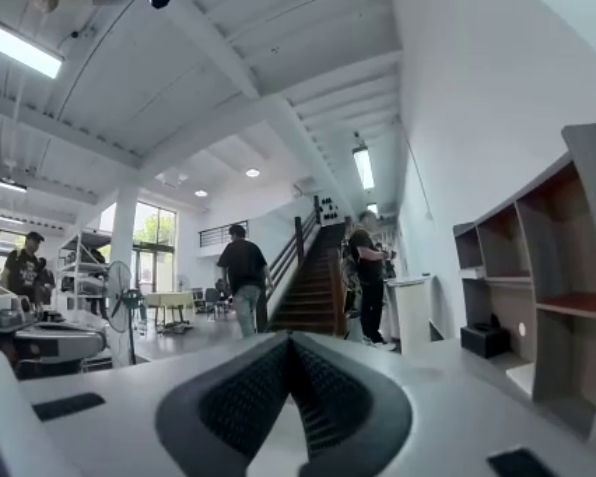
From the look of it, the surface at column 121, row 160 is 2.18 m from the camera.
Measured from the camera, the surface at column 169, row 118 is 1.90 m away.
The scene depth at the surface at column 312, row 97 is 1.93 m.
The surface at column 287, row 104 has a depth from the camera of 1.91 m.
